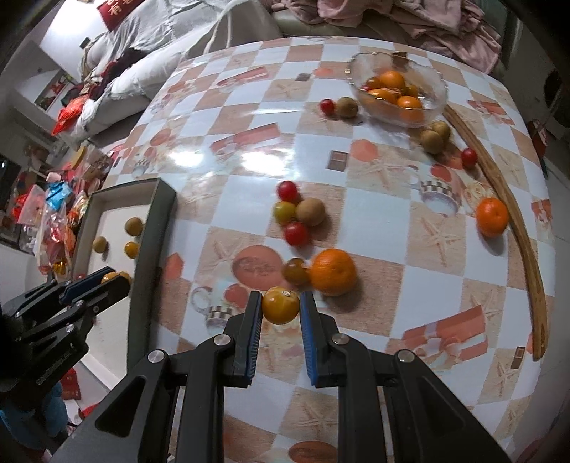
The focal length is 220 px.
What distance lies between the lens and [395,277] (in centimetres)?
17.0

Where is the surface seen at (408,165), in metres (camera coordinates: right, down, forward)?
(0.136, -0.082, 0.191)

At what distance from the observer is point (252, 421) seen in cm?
16.4

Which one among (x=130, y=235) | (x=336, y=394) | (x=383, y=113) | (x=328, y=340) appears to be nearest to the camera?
(x=328, y=340)

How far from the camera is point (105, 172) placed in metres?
0.637

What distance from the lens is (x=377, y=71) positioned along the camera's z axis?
0.209 meters

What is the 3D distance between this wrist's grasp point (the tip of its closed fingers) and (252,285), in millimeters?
77

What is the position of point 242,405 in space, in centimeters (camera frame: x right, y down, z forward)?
(-3.7, 16.0, 17.1)

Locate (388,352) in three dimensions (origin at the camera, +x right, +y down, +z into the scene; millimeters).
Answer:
(93, 94, 154)

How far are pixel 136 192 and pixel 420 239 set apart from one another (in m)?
0.365

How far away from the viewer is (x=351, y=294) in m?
0.177

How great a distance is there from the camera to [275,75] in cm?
28.3

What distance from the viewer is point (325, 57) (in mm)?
271

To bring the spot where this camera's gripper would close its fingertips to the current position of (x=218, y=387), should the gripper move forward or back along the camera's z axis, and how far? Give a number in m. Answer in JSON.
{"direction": "back", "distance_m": 0.075}

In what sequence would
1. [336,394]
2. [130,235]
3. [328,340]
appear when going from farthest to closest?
[130,235], [336,394], [328,340]

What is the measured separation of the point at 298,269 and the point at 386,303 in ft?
0.270

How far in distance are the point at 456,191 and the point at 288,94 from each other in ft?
0.822

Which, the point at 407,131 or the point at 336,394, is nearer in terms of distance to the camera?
the point at 336,394

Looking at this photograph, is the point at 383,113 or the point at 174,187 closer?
the point at 383,113

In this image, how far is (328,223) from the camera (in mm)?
199

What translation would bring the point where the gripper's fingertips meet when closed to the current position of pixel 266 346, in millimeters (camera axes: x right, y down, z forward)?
(-13, 57, 54)

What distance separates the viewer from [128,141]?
1.162ft

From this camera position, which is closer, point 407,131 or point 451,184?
point 451,184

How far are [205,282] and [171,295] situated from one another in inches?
2.01

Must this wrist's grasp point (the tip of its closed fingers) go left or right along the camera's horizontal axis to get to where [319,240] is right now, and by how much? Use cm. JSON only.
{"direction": "right", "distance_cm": 3.5}

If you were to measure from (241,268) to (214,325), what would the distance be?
64 mm

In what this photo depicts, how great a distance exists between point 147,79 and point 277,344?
1528 mm
